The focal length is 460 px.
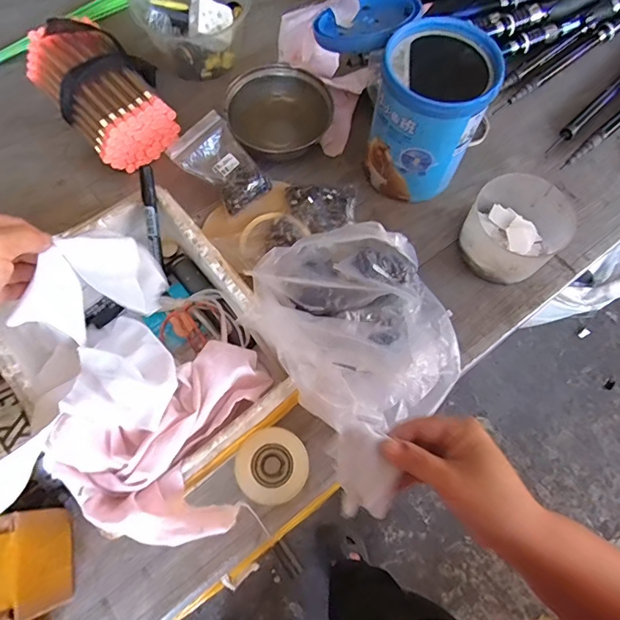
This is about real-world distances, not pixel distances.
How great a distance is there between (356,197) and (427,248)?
117 millimetres

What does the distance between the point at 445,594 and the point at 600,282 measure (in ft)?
2.74

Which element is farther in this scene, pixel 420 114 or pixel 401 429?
pixel 420 114

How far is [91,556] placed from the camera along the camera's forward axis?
0.47 meters

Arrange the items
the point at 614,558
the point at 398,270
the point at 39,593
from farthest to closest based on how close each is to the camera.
the point at 398,270 → the point at 39,593 → the point at 614,558

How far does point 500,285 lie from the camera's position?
581mm

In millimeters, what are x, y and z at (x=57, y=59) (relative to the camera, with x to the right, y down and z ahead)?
(-327, -324, 596)

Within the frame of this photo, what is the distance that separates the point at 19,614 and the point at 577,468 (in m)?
1.34

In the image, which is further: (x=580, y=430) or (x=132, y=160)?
(x=580, y=430)

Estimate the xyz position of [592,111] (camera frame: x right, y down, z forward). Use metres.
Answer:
(0.423, -0.297, 0.689)

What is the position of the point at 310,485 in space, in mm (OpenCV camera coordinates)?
(0, 187, 492)

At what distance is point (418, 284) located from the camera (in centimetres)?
57.3

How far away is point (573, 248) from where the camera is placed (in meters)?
0.60

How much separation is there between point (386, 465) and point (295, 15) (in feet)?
1.75

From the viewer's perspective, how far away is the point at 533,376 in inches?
53.74

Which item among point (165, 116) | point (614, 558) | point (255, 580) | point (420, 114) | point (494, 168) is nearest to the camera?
point (614, 558)

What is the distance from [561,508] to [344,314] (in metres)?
1.12

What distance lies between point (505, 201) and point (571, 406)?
38.66 inches

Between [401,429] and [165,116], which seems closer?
[401,429]

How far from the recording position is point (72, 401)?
1.293ft

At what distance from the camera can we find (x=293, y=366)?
1.389ft

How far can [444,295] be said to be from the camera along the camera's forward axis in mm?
571

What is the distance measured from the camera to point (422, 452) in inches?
13.09
